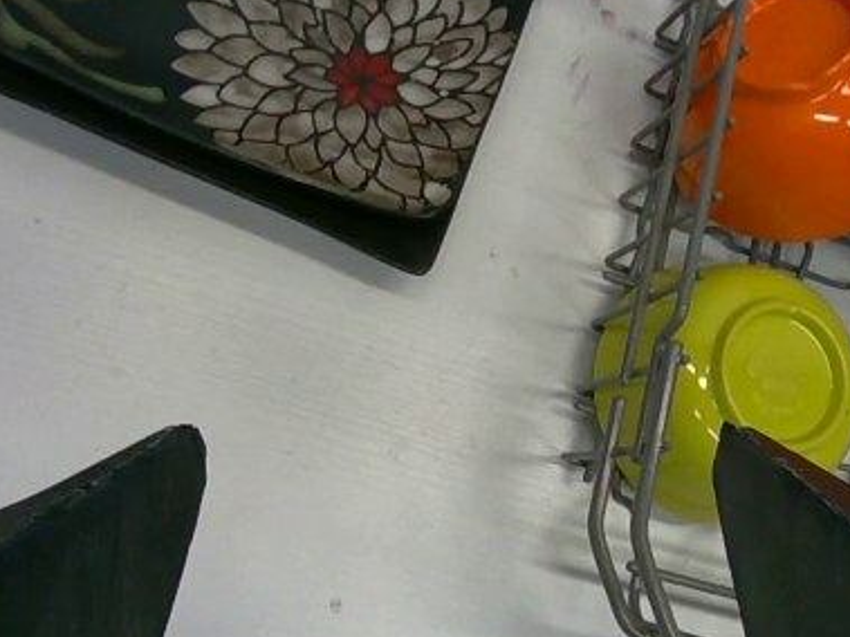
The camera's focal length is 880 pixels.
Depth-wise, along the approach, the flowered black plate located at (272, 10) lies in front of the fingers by two hundred forty-five millimetres.
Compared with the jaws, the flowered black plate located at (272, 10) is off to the left.
